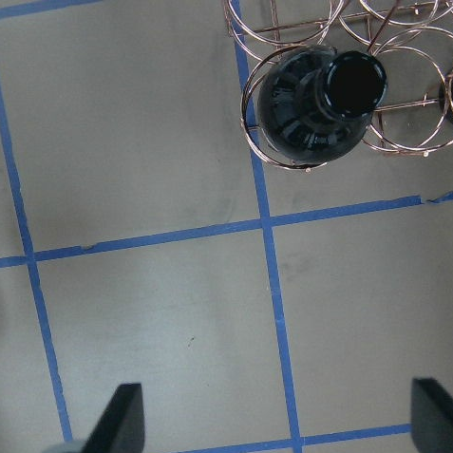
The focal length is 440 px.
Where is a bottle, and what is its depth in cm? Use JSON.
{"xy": [320, 95], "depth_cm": 17.9}
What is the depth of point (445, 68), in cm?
41.3
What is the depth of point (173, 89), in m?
0.425
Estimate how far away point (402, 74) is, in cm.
41.6
